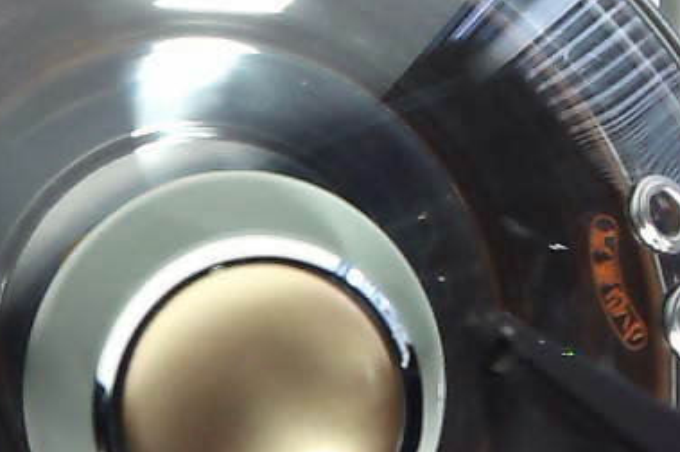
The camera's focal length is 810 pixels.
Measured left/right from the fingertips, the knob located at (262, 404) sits 0.5 centimetres to the right.
